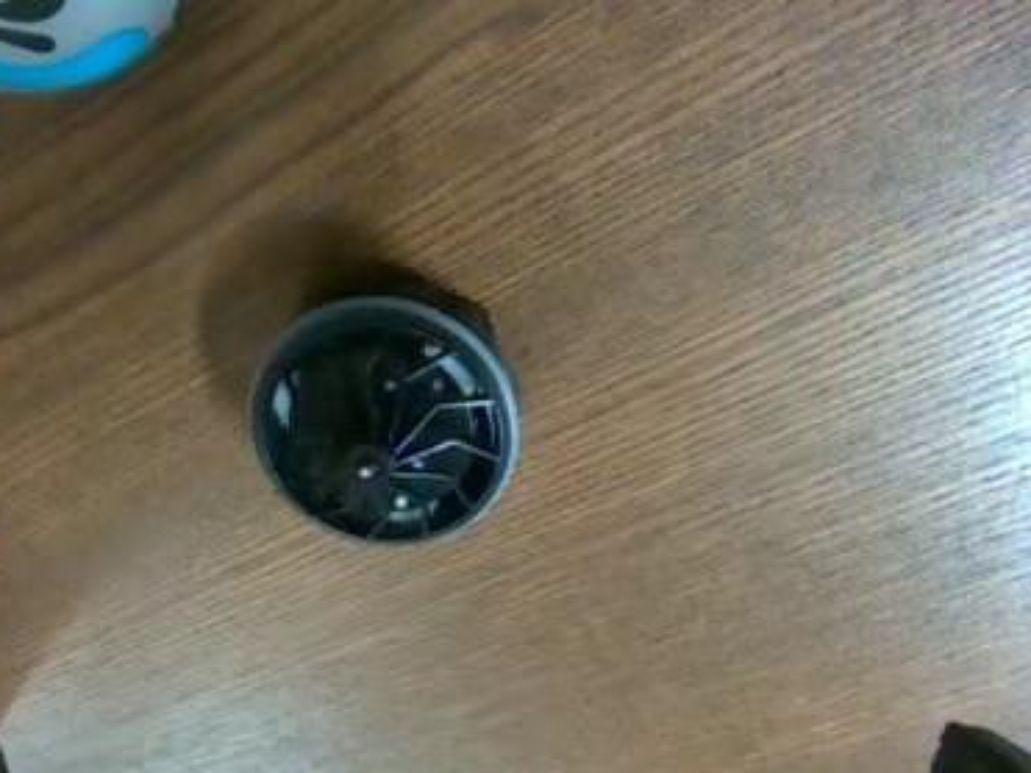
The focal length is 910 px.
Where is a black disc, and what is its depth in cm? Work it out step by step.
Location: (387, 421)
Edges: (269, 360), (508, 479)
Size in the image = √((508 − 269)² + (479 − 360)²) = 267 px
Real size ≈ 5.1 cm
Depth = focal length × real size ÷ size in the image = 910 × 5.1 ÷ 267 = 17.4 cm
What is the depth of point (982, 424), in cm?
18.4
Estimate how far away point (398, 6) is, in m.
0.161
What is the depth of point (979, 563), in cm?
19.8
